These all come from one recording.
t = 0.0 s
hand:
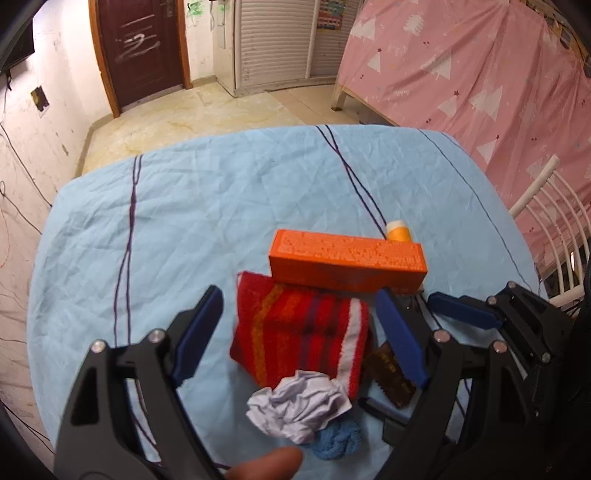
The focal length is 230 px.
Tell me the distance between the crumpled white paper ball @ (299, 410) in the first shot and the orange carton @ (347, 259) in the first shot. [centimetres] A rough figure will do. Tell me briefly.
It's about 8 centimetres.

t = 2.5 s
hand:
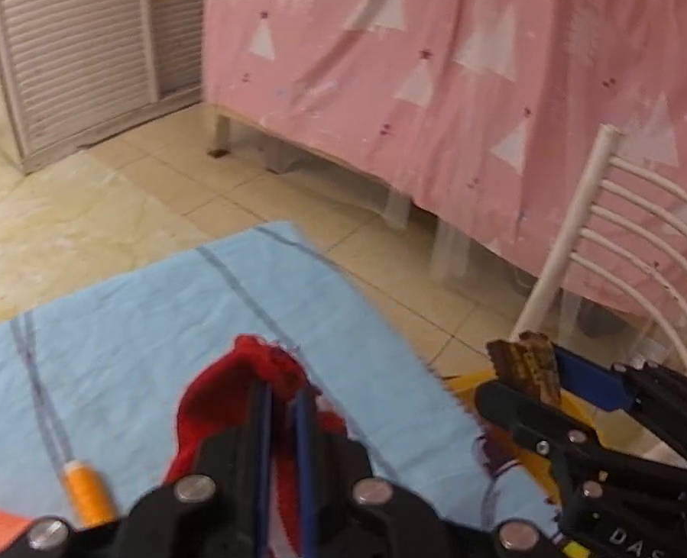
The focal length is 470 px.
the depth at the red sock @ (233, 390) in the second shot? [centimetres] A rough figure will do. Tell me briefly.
13 centimetres, roughly.

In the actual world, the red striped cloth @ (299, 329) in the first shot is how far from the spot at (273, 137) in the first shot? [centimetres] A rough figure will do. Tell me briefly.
It comes to 19 centimetres.

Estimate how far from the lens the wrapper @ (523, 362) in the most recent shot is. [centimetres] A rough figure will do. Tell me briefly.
18 centimetres.

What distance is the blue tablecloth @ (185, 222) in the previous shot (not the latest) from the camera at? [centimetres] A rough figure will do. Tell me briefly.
Looks like 16 centimetres.

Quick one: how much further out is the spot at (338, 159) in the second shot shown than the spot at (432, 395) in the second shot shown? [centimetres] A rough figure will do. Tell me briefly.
By about 124 centimetres.

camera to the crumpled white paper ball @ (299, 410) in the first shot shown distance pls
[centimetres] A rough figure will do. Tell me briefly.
Roughly 7 centimetres.

